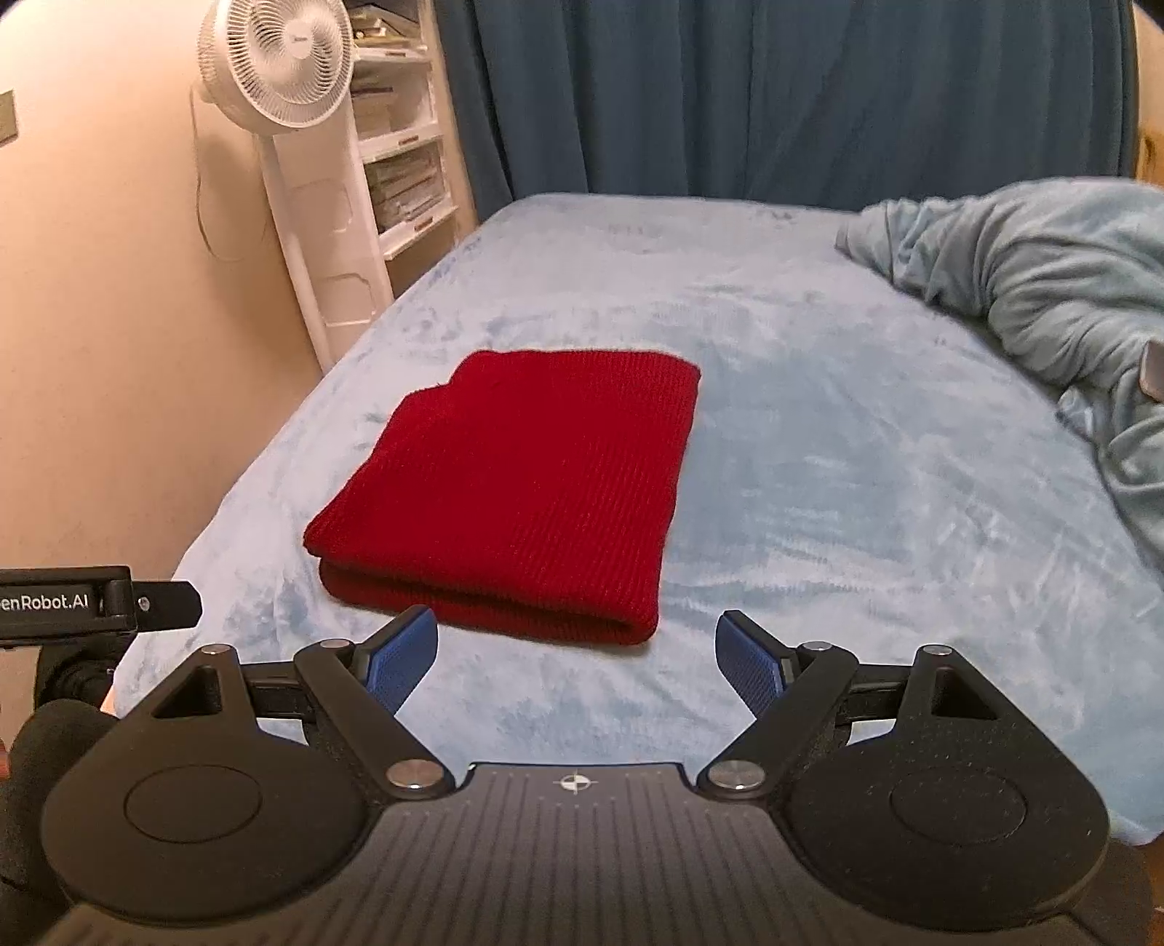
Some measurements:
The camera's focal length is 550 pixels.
### Of the left or right border of the picture, which does the white fan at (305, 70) sit away from?
right

### Which vertical edge of the frame is not the closest one to the white fan, right or left?
right

